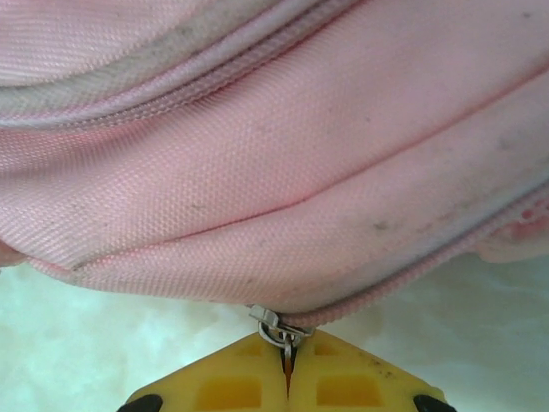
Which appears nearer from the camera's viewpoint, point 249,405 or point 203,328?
point 249,405

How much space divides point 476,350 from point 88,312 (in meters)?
0.146

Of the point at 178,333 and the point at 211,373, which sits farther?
the point at 178,333

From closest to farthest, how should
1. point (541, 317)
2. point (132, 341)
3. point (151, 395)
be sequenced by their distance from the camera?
1. point (151, 395)
2. point (541, 317)
3. point (132, 341)

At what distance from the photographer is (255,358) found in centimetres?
7.6

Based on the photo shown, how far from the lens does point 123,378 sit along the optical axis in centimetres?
15.3

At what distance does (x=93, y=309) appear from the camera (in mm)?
160

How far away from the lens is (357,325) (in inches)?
5.43

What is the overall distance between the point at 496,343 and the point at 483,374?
0.036 ft

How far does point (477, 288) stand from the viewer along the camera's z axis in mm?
131

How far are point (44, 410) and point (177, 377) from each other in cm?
12.7

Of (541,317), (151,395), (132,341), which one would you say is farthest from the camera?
(132,341)

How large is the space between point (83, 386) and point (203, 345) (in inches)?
2.07

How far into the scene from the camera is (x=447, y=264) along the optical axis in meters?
0.134

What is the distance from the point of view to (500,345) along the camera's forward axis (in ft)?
0.418

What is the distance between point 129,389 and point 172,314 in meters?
0.033

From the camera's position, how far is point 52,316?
0.164m

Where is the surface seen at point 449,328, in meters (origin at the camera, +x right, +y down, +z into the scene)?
(0.060, 0.042, 0.132)

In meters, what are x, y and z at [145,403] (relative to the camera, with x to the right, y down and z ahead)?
(-0.020, 0.031, 0.062)

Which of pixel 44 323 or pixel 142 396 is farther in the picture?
pixel 44 323

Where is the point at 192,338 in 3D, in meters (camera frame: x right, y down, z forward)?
(-0.031, 0.050, 0.150)

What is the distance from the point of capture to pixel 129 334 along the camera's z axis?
155mm
